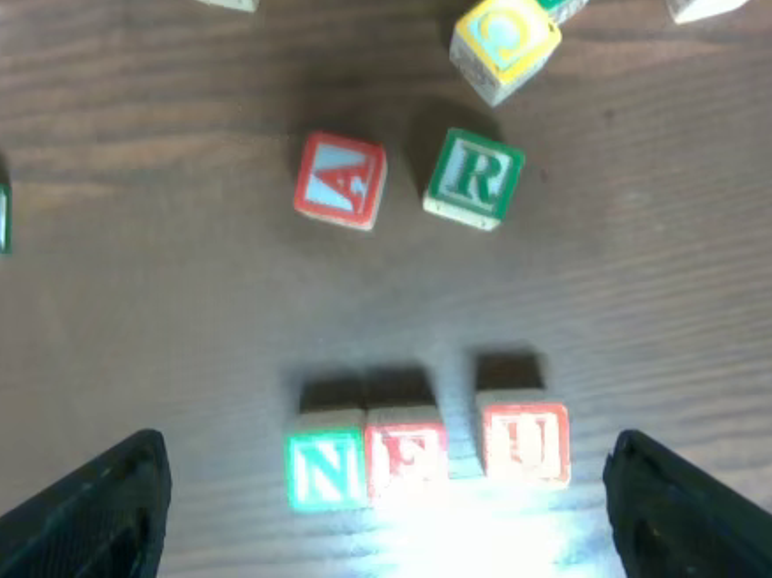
> What's the camera's distance to the cube at x=341, y=180?
215 millimeters.
> Report the depth value at the counter at x=732, y=296.
239 millimeters.
> Do you know how wide the cube at x=341, y=180 is?
31 millimeters.
> Please compute the straight-line distance between the cube at x=341, y=180 and the counter at x=732, y=296.
171 millimeters.
